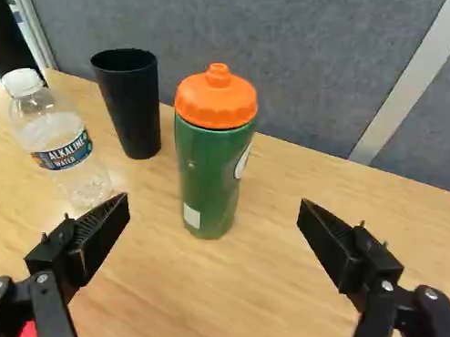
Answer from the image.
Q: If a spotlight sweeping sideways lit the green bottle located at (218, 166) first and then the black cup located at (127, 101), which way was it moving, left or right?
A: left
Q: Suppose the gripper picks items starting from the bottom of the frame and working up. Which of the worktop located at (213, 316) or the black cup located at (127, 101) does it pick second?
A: the black cup
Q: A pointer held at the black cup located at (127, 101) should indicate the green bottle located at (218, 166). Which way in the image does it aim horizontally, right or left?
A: right
